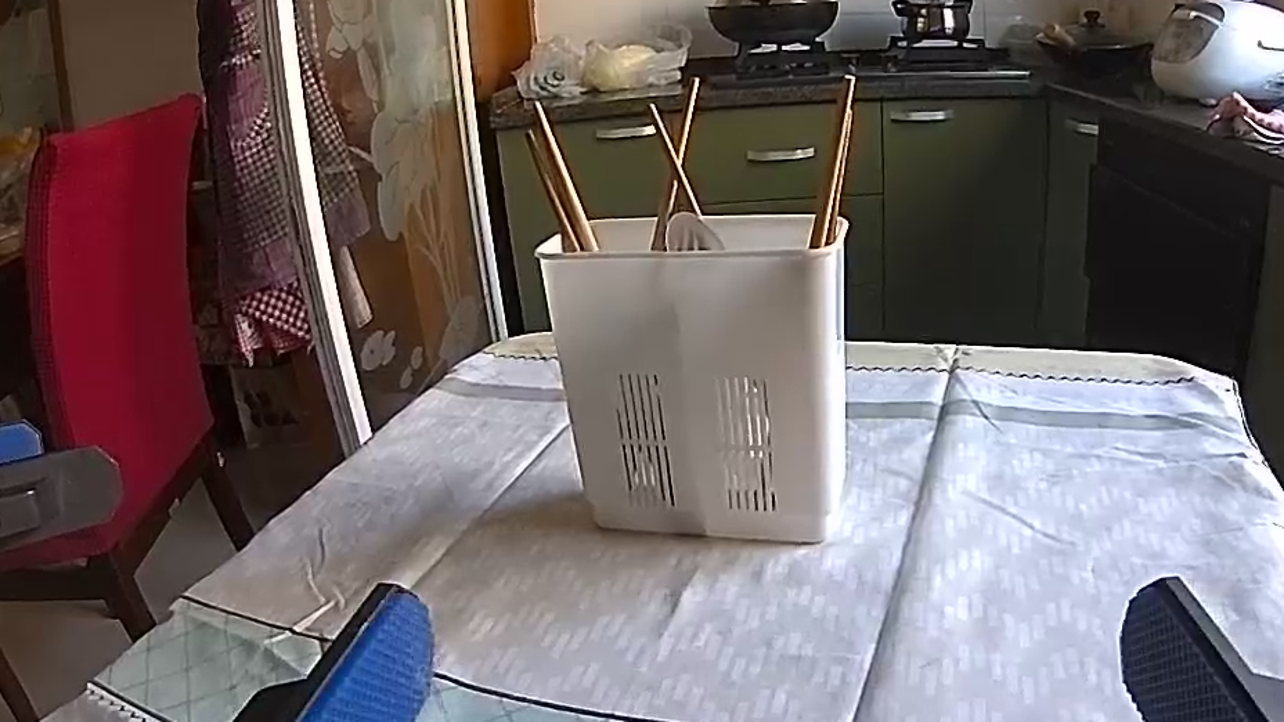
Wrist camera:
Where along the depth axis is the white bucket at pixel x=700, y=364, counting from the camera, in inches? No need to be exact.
16 in
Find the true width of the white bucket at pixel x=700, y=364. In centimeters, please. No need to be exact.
14 cm
